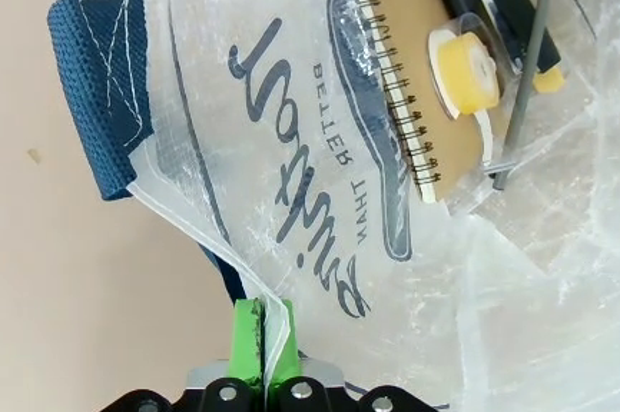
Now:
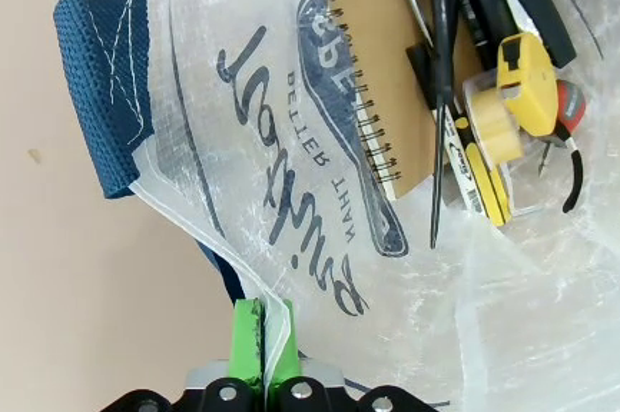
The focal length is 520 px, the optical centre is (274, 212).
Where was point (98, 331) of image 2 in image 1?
[96, 331]
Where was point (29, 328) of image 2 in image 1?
[28, 328]
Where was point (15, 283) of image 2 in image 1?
[13, 284]
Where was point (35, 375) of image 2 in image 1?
[34, 375]
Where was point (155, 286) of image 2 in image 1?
[154, 287]
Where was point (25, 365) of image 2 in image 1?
[24, 365]
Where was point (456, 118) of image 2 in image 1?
moved
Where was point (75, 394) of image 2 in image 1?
[74, 394]
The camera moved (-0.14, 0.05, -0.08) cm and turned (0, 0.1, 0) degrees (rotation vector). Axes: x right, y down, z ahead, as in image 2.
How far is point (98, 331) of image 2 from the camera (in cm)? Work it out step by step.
Match in image 1: (96, 331)
Lens distortion: too large to triangulate
Depth ≈ 37.7 cm
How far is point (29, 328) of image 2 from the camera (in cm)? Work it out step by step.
Match in image 1: (28, 328)
Lens distortion: too large to triangulate
Depth ≈ 37.7 cm
